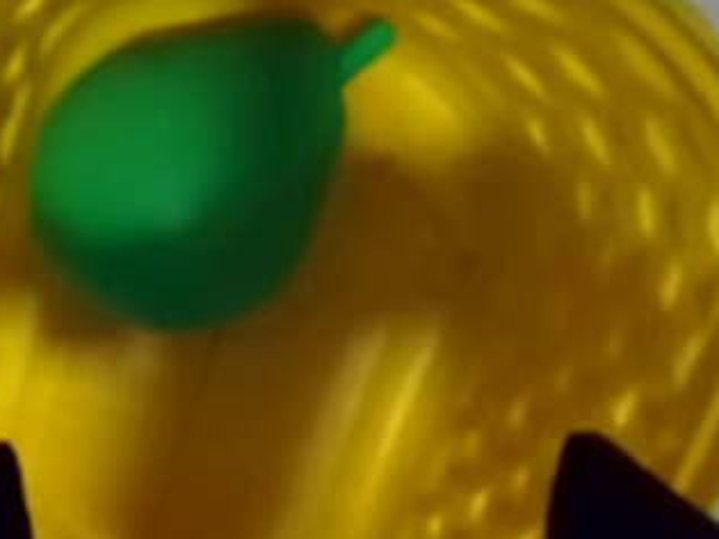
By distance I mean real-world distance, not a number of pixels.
Distance from point (222, 375) to point (647, 291)? Around 4.6 inches.
Range to point (510, 320)? Around 9.4 inches.
is point (124, 414) further away than 20 inches from cam
True or false? False.
what depth is point (685, 199) at Around 7.2 inches.
closer one? point (647, 291) / point (222, 375) Point (647, 291).
If I'm looking through this camera, how far away is point (30, 414)? Around 9.2 inches.
Please tell me the depth of point (610, 279) as seen from the camera. Around 8.2 inches.
